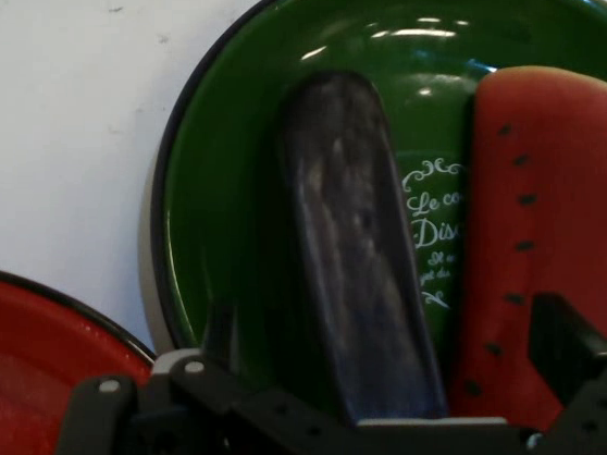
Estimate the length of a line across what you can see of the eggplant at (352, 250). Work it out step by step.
Real size ~ 3.6 cm
Edges: (303, 261), (411, 238)
Size in the image = sqrt((411 - 303)**2 + (261 - 238)**2) = 110 px
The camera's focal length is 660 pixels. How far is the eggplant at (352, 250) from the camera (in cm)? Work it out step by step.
Distance from the camera = focal length * real size / size in the image = 660 * 3.6 / 110 = 21.6 cm
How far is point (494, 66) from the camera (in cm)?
28.6
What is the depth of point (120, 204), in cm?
25.8
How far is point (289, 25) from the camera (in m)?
0.265
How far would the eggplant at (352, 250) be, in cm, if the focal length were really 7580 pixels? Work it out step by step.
Distance from the camera = focal length * real size / size in the image = 7580 * 3.6 / 110 = 248.1 cm
